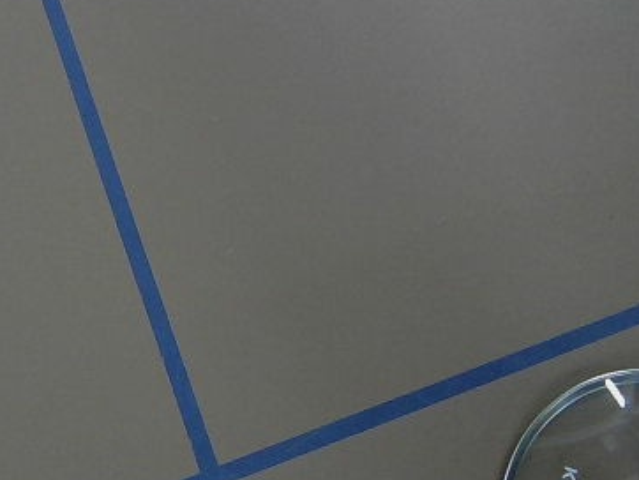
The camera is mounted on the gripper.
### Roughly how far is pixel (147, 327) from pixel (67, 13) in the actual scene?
approximately 19.2 cm

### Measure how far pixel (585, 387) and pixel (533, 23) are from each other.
approximately 21.6 cm

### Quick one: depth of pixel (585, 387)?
approximately 46.6 cm

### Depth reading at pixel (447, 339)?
approximately 46.4 cm

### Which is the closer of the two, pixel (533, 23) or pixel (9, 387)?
pixel (9, 387)

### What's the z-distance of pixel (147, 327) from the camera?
approximately 44.1 cm

